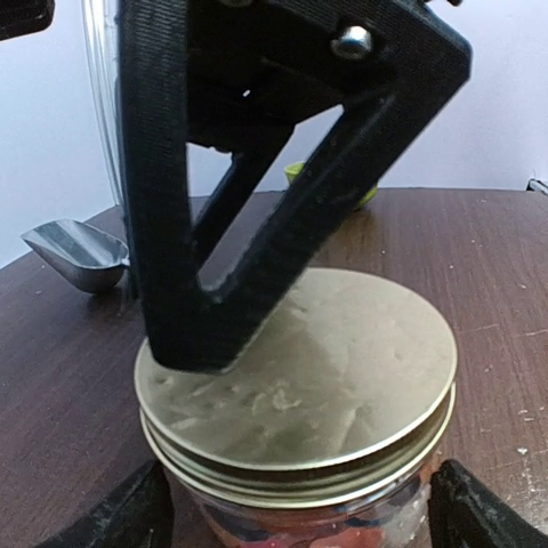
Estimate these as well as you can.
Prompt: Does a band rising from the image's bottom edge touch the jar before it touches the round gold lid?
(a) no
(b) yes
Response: (b) yes

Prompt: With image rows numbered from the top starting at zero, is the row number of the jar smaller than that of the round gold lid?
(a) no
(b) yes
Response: (a) no

